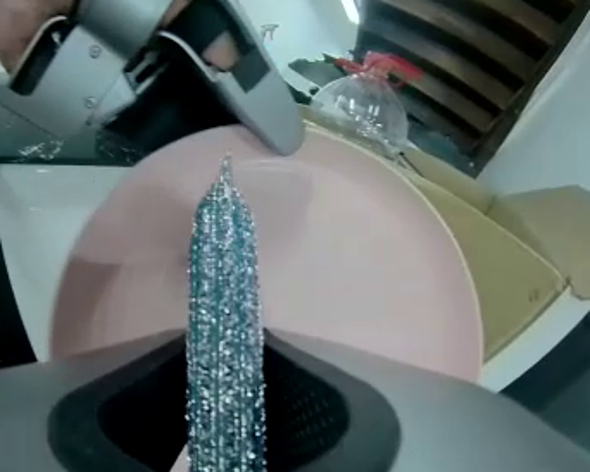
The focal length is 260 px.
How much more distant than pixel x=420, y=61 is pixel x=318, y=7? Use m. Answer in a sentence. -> From the viewpoint, pixel x=318, y=7 is farther than pixel x=420, y=61 by approximately 1.03 meters.
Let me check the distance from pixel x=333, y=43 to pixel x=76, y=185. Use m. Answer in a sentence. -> The vector from pixel x=333, y=43 to pixel x=76, y=185 has a length of 4.44 meters.
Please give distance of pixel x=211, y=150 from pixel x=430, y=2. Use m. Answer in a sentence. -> Measured in 3D, the distance from pixel x=211, y=150 to pixel x=430, y=2 is 2.12 meters.
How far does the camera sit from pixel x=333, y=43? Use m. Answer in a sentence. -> The picture puts pixel x=333, y=43 at a depth of 3.50 meters.
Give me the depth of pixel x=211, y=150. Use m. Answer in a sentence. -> The camera sees pixel x=211, y=150 at a depth of 0.14 meters.
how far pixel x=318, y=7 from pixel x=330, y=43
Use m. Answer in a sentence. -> The distance from pixel x=318, y=7 to pixel x=330, y=43 is 0.72 meters.
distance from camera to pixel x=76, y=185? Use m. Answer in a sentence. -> The camera sees pixel x=76, y=185 at a depth of 0.29 meters.
